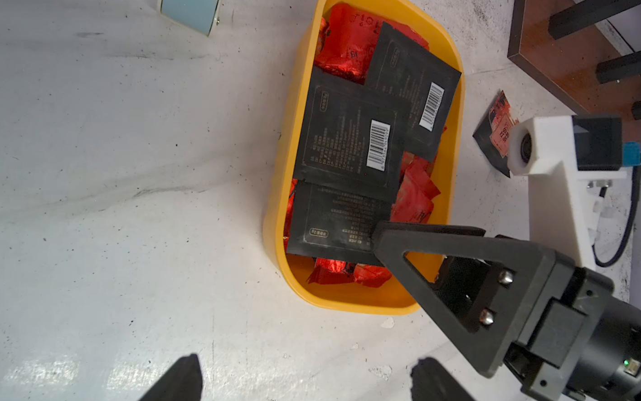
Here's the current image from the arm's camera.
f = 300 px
Say the depth of point (382, 343). (in millimetres) A rough figure will do. -> around 323 millimetres
What's the range from the camera to point (554, 12)? (in millimetres) A rough figure will do. -> around 481 millimetres
Now determine: point (589, 308) or point (29, 50), which is farther from the camera? -> point (29, 50)
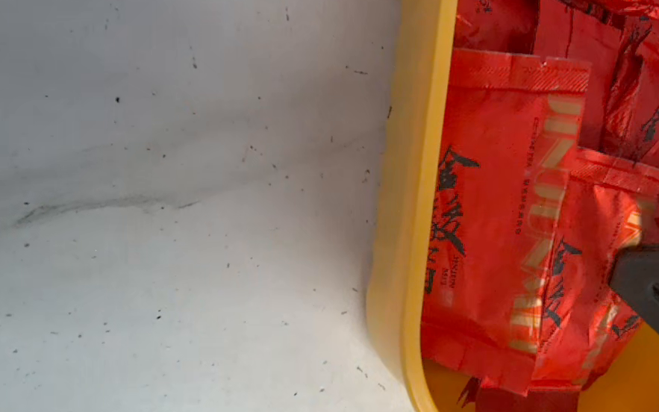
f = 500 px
Say the depth of point (1, 124). (in millimetres) A rough figure will do. -> around 184 millimetres
What's the range from the camera to point (231, 72)? (in millimetres) A rough figure will do. -> around 203 millimetres
Now determine: point (83, 407) or point (425, 127), which is farther from the camera? -> point (83, 407)
